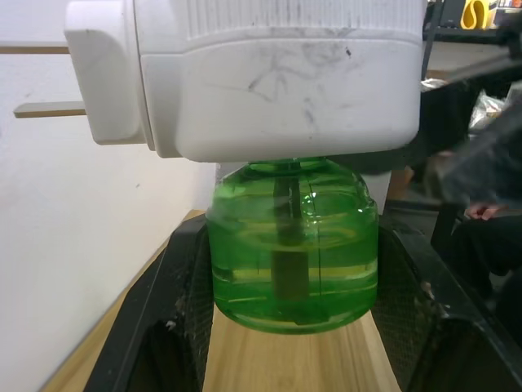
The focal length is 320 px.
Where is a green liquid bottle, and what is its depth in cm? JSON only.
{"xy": [291, 246], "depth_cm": 6.9}
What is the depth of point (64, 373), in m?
0.235
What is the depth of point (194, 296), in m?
0.063
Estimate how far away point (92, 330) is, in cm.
27.4
